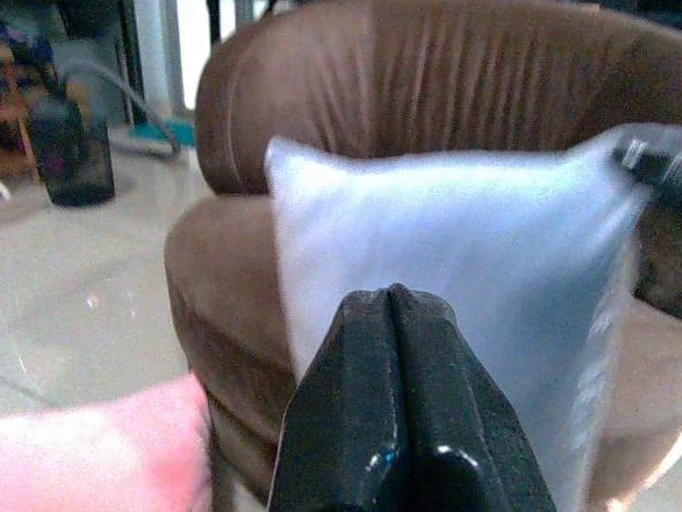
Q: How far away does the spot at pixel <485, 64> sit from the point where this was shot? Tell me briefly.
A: In this image, the depth of the spot at pixel <485, 64> is roughly 31.1 in.
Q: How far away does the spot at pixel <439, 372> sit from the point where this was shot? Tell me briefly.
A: In this image, the depth of the spot at pixel <439, 372> is roughly 2.5 in.
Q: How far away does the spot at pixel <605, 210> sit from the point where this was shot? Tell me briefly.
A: In this image, the depth of the spot at pixel <605, 210> is roughly 9.5 in.
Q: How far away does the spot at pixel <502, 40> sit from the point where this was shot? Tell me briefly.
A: In this image, the depth of the spot at pixel <502, 40> is roughly 31.0 in.
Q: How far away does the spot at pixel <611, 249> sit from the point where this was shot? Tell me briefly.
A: In this image, the depth of the spot at pixel <611, 249> is roughly 9.6 in.
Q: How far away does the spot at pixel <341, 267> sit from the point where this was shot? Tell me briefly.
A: In this image, the depth of the spot at pixel <341, 267> is roughly 11.9 in.
